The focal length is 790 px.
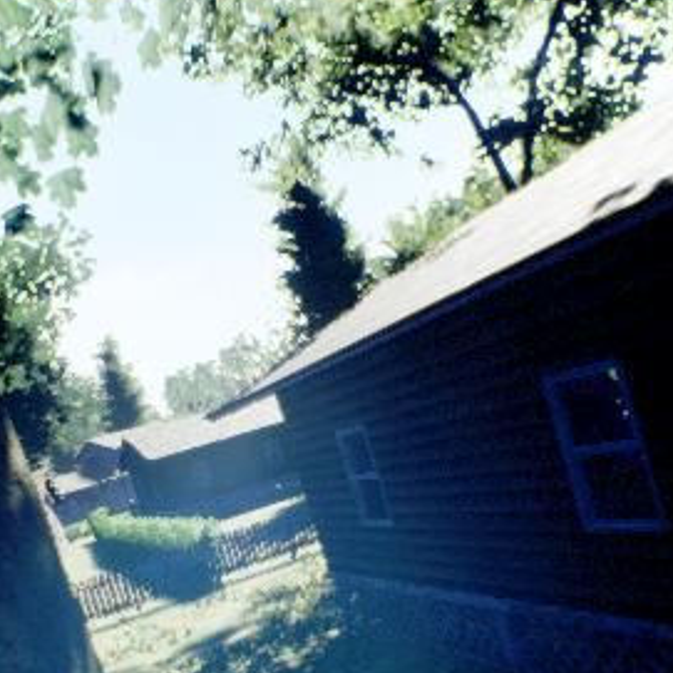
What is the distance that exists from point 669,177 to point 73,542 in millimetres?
65898

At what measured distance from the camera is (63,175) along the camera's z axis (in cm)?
1193

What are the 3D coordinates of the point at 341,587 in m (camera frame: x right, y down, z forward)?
(0.11, 4.63, 14.20)

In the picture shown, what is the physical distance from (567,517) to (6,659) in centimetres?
660

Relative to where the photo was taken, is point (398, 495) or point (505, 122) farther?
point (505, 122)

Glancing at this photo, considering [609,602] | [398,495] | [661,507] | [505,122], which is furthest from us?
[505,122]

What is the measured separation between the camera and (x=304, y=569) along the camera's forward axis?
825 inches

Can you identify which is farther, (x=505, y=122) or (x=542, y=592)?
(x=505, y=122)

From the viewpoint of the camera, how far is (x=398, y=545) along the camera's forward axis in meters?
11.7

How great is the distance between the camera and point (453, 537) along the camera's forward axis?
33.9 ft

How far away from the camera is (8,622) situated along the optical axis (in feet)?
9.77

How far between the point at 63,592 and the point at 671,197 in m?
4.09

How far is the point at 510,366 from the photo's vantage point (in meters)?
8.70

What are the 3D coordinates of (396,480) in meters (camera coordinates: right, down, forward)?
(0.83, 2.09, 11.35)

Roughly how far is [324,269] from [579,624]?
41.5m

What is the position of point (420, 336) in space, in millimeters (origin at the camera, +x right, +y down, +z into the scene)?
(980, 72, 10049)

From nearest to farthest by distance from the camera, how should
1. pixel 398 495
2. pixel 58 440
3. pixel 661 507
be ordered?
pixel 661 507, pixel 398 495, pixel 58 440

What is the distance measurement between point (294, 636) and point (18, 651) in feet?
39.9

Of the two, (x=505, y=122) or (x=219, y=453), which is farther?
(x=219, y=453)

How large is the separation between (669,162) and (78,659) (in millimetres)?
4894

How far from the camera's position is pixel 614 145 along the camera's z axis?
10.7 meters

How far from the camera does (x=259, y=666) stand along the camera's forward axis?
12.9 meters

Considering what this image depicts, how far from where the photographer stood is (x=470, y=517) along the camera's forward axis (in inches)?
389
